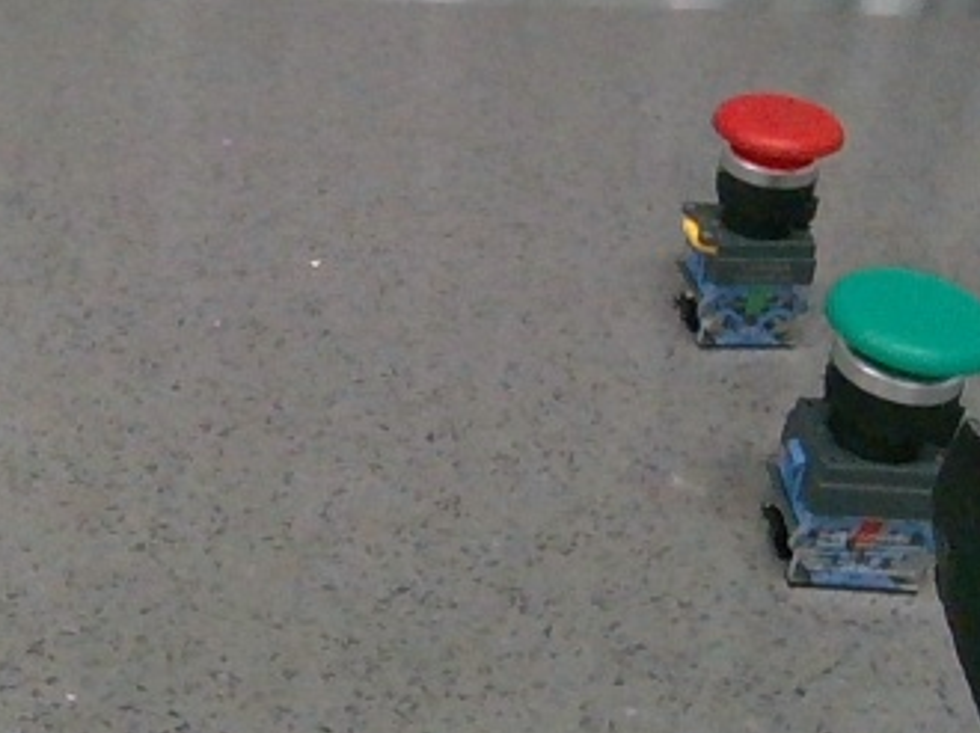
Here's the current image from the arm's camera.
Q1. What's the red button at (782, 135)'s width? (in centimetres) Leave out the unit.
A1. 3.6

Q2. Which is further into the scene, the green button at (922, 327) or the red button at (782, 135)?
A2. red button

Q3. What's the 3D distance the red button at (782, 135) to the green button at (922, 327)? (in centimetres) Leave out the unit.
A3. 10.0

